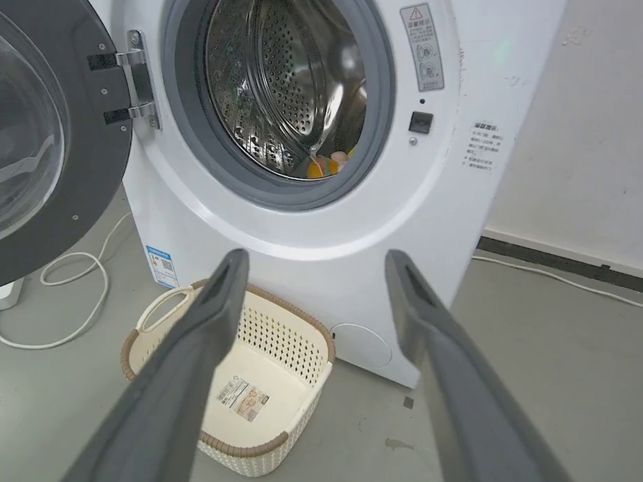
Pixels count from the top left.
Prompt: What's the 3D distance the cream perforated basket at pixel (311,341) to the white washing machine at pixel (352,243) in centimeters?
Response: approx. 19.7 cm

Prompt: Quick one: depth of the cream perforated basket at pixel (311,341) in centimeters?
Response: approx. 58.0 cm

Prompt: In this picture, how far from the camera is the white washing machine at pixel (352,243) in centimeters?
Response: approx. 49.8 cm

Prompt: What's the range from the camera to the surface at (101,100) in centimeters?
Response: approx. 45.3 cm

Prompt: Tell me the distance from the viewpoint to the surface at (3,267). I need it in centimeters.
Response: approx. 44.6 cm

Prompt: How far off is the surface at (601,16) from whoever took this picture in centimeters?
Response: approx. 63.9 cm

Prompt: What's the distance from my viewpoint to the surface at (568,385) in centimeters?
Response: approx. 66.1 cm

